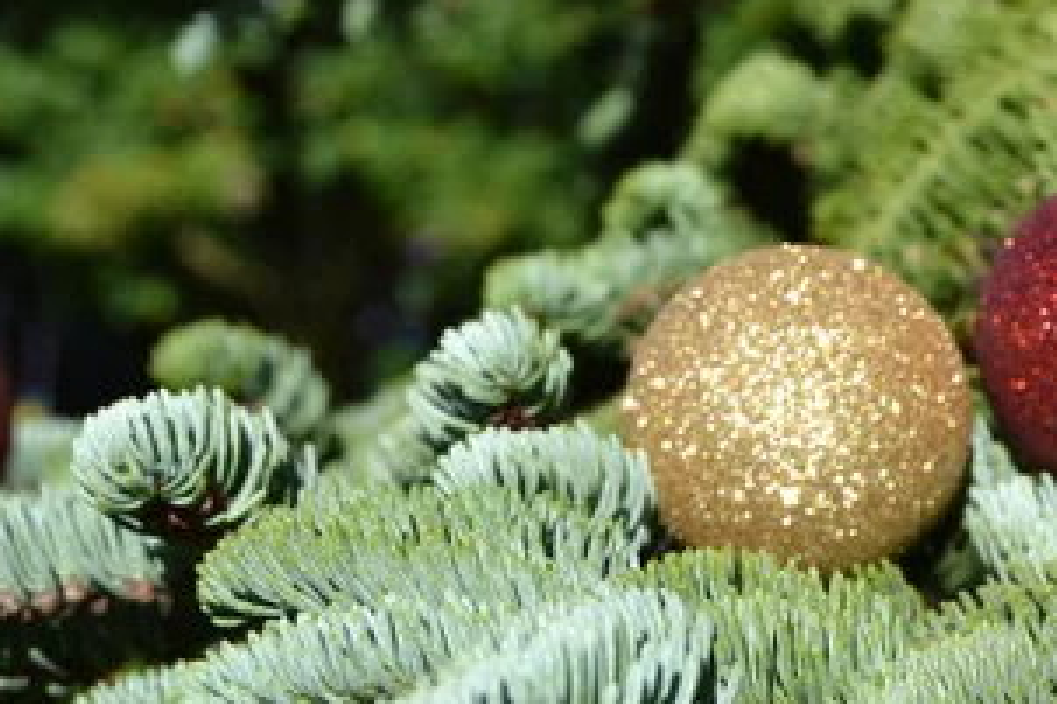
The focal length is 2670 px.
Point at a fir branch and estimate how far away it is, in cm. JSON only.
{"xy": [407, 551], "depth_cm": 42.5}
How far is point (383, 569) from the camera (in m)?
0.421
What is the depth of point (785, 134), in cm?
69.6
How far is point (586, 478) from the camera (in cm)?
47.1
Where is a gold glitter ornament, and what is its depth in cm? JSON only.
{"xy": [799, 408], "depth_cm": 48.5}
